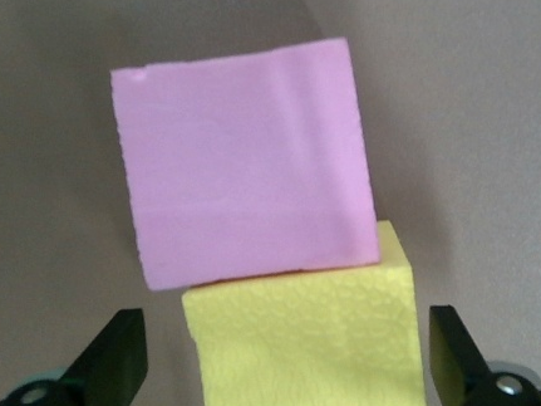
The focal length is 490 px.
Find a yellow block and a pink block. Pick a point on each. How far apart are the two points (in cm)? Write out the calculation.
Yellow block: at (308, 356), depth: about 12.5 cm
Pink block: at (244, 146), depth: about 12.6 cm
Gap across the image: about 5.7 cm
Depth gap = 12.6 - 12.5 = 0.1 cm
Total distance = sqrt(gap across the image^2 + depth gap^2) = sqrt(5.7^2 + 0.1^2) = 5.7 cm
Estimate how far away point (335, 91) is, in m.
0.124
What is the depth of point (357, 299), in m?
0.123
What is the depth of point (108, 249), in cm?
20.1
